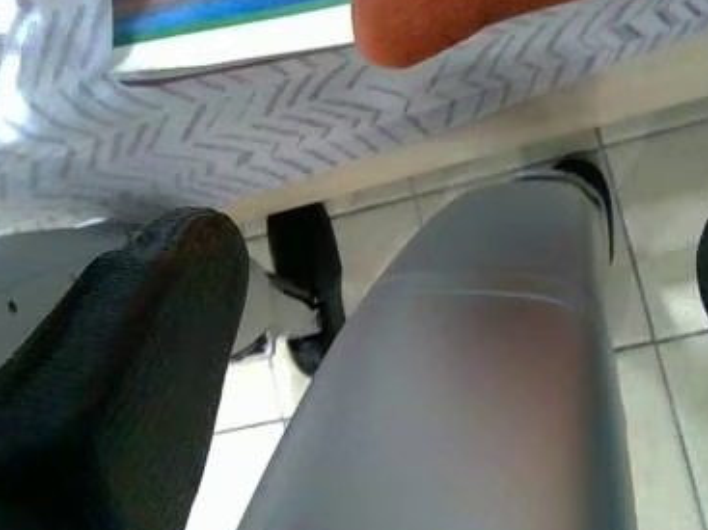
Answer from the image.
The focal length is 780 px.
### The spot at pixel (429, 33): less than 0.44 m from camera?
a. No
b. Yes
b. Yes

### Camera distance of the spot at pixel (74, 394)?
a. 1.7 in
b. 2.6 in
b. 2.6 in

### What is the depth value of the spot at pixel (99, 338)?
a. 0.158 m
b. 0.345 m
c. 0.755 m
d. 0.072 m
d. 0.072 m

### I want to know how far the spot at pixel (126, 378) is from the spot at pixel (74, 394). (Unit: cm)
0.5 cm

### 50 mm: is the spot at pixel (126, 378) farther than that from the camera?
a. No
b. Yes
b. Yes

